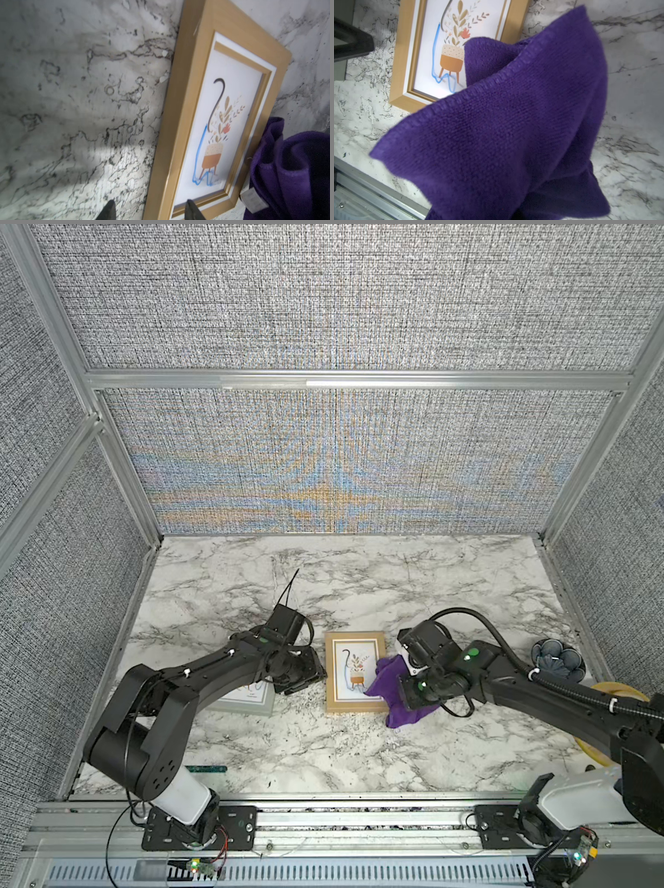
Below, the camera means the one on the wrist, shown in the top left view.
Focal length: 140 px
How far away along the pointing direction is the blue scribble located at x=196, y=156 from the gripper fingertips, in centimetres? 4.8 centimetres
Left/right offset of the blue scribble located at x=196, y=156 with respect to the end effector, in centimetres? 5.0 centimetres to the right
